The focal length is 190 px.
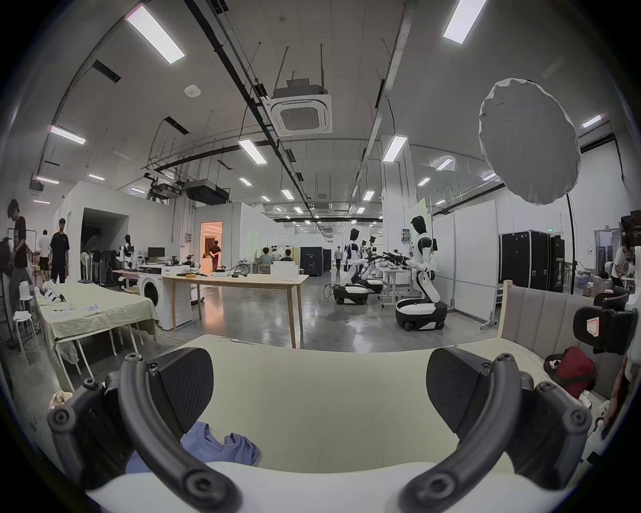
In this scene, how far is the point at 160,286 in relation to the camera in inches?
71.37

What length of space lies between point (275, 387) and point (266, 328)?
6.470 ft

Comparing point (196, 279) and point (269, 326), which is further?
point (269, 326)

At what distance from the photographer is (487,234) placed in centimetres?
203.1

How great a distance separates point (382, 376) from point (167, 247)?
830.4 cm

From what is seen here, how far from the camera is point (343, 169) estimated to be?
7.704 m

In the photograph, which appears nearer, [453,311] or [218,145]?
[453,311]

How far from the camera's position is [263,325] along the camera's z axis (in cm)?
259.9

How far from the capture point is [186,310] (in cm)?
221.7

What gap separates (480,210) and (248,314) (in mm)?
4156

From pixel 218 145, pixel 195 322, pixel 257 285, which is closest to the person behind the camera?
pixel 257 285

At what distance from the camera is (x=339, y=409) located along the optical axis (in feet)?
1.697

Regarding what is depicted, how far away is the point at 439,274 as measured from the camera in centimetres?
336.3

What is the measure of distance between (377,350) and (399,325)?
84.7 cm

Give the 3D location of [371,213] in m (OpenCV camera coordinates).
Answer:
(2.263, -1.943, 8.175)

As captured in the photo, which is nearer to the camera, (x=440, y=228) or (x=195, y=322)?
(x=195, y=322)

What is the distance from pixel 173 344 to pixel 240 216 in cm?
587.7

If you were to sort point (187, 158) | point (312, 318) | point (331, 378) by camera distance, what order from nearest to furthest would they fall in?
point (331, 378)
point (312, 318)
point (187, 158)

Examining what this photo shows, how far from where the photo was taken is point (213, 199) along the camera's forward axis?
6.300 m

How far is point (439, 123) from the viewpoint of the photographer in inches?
164.00

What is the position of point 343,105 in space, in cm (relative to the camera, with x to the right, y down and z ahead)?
(61.0, -417.7, 412.8)

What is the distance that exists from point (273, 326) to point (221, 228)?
5696 mm

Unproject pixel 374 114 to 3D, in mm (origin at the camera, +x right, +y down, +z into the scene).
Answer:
(1537, -4141, 4338)
